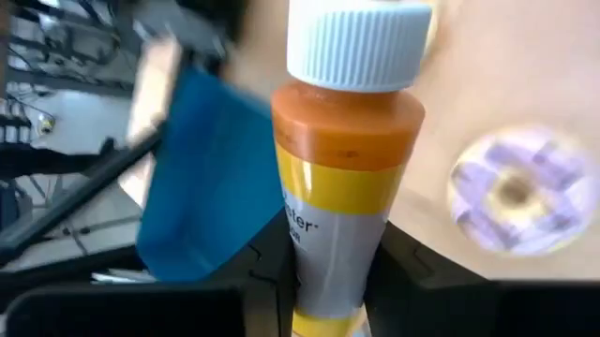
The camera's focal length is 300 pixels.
Along the viewing direction, how far away is the purple-iced donut seen at (x=516, y=191)? Use a full sentence. Answer: The z-distance from the camera to the purple-iced donut seen at (x=516, y=191) is 199 mm.
Along the viewing direction, how far away is the spot at (x=305, y=52)? Use a full sentence. Answer: The z-distance from the camera to the spot at (x=305, y=52) is 61 mm.
Along the viewing direction, how far away is the spot at (x=91, y=34)? Use a full sentence. Answer: The z-distance from the camera to the spot at (x=91, y=34) is 2000 mm.
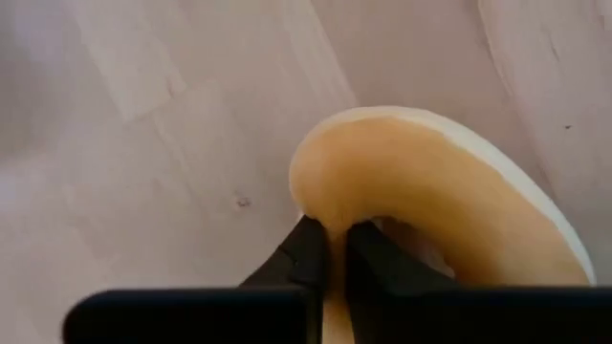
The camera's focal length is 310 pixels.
Along the viewing direction, how far away is the bun seen at (x=449, y=200)? Use a full sentence. Answer: The z-distance from the camera to the bun seen at (x=449, y=200) is 89 mm.
Along the viewing direction, how far away is the spot at (x=63, y=121)? Use a full sentence. Answer: The z-distance from the camera to the spot at (x=63, y=121) is 134 mm.
Along the viewing direction, how far away is the spot at (x=346, y=44)? Use a full sentence. Answer: The z-distance from the camera to the spot at (x=346, y=44) is 110 mm.
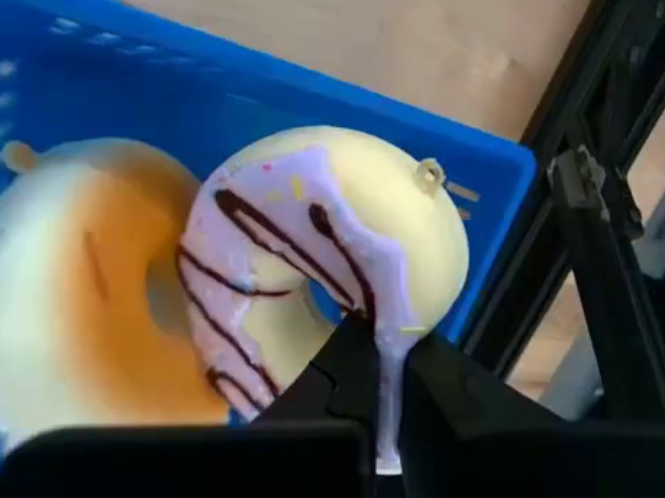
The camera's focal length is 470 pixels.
Along the viewing direction, how far away is the spot at (x=378, y=353)? Use a full sentence. Answer: The z-distance from the camera to the spot at (x=378, y=353) is 81 mm.
Along the viewing direction, how far away is the spot at (x=70, y=361)? Use a full sentence. Answer: The z-distance from the camera to the spot at (x=70, y=361) is 91 mm.
Along the viewing direction, how far away is the small blue bin seen at (x=38, y=76)? Use a full sentence. Answer: The z-distance from the camera to the small blue bin seen at (x=38, y=76) is 119 mm.
